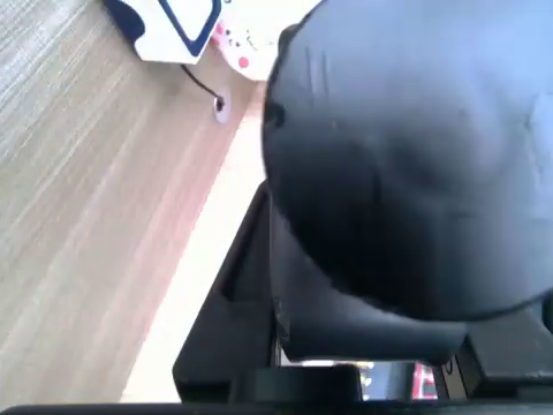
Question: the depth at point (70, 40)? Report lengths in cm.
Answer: Around 32.4 cm

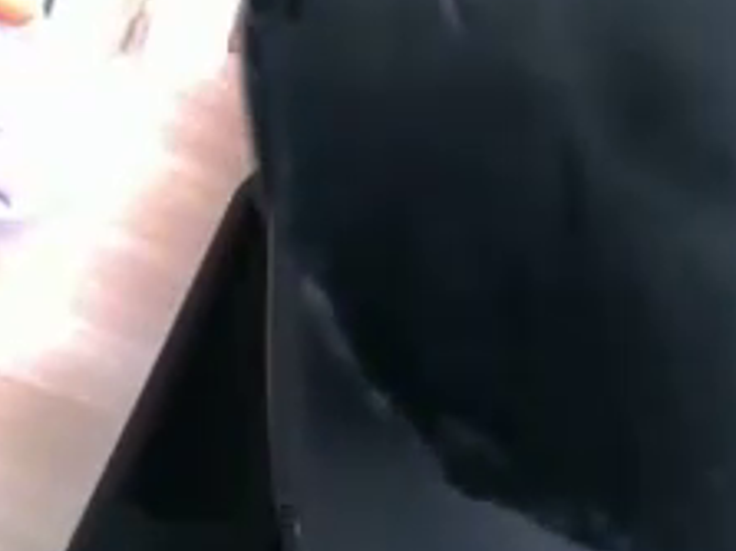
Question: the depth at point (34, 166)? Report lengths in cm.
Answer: Around 54.7 cm

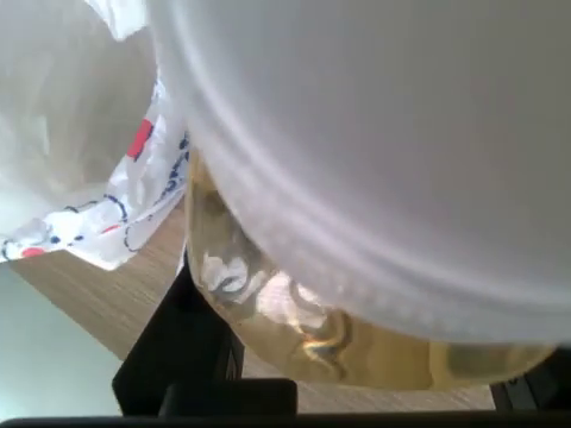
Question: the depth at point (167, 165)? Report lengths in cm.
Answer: Around 27.7 cm

